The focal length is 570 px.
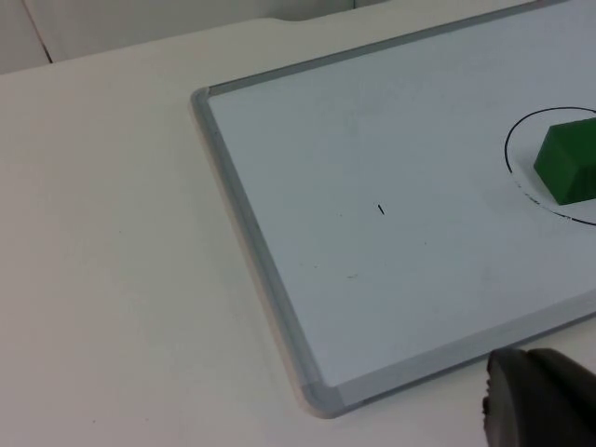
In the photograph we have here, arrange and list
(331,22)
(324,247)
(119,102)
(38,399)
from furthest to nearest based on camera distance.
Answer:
(331,22) → (119,102) → (324,247) → (38,399)

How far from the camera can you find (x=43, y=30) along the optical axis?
0.66 meters

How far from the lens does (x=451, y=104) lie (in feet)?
1.97

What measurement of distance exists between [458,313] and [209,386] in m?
0.20

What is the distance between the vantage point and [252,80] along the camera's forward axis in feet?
2.11

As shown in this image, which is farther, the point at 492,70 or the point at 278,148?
the point at 492,70

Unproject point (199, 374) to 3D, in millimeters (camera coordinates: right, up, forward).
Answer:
(-75, -104, 420)

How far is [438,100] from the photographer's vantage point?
1.989 feet

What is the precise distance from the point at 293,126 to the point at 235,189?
10.3 cm

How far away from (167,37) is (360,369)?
504 millimetres

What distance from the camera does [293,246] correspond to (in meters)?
0.49

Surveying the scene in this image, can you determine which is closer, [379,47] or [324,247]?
[324,247]

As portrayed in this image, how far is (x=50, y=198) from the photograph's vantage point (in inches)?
21.45

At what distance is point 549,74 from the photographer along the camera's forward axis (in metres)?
0.62

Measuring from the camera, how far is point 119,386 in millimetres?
418

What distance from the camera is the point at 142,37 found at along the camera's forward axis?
2.317 ft

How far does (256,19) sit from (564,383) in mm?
715

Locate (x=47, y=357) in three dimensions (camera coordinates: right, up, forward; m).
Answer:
(-0.192, -0.094, 0.436)

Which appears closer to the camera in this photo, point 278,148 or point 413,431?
point 413,431

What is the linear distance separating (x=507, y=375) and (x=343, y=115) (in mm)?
516

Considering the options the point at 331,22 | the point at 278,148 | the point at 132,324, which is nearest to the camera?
the point at 132,324

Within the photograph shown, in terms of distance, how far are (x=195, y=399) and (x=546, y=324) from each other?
265 mm

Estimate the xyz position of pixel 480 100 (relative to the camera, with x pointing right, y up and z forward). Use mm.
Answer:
(186, 140, 603)
